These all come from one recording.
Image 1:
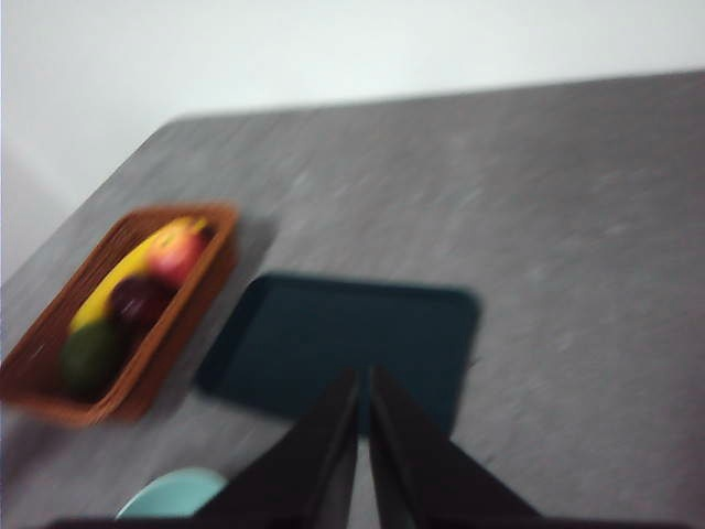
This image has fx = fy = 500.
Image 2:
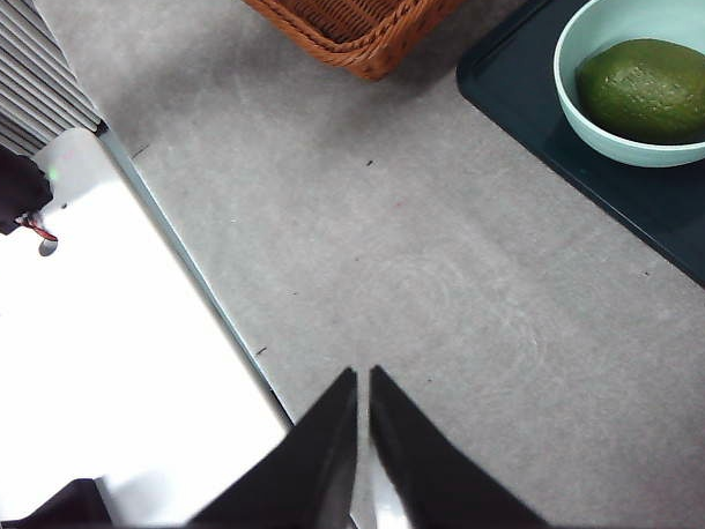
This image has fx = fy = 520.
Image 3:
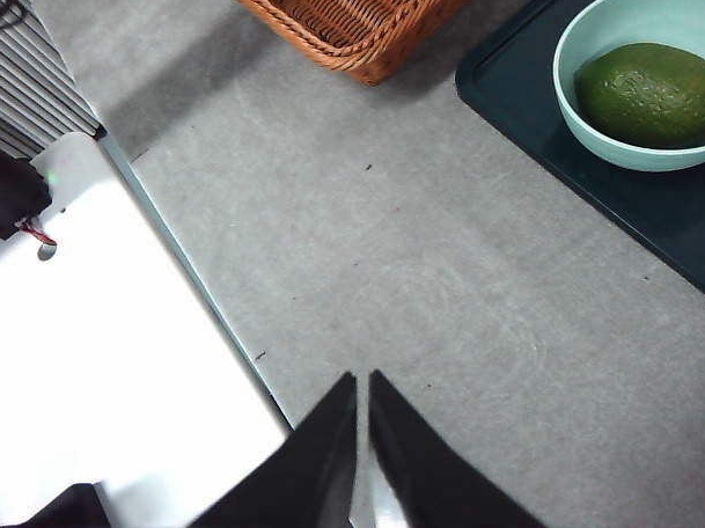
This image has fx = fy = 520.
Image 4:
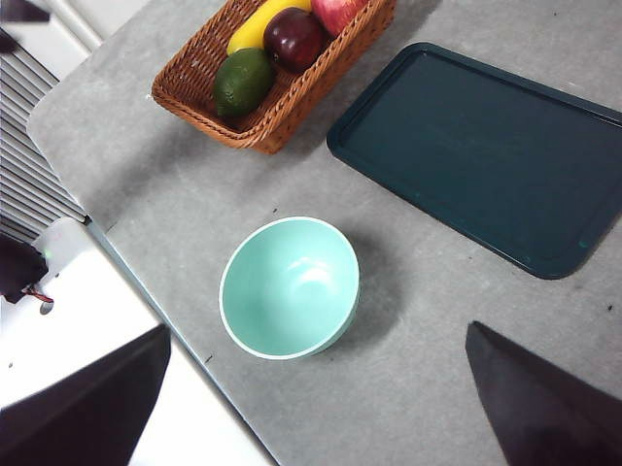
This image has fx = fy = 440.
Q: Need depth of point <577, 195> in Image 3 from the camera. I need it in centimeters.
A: Approximately 33.5cm
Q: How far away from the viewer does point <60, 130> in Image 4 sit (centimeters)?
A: Approximately 64.3cm
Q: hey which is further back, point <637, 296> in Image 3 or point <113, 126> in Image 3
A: Point <113, 126> in Image 3
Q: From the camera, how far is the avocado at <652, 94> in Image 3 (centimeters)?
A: Approximately 29.5cm
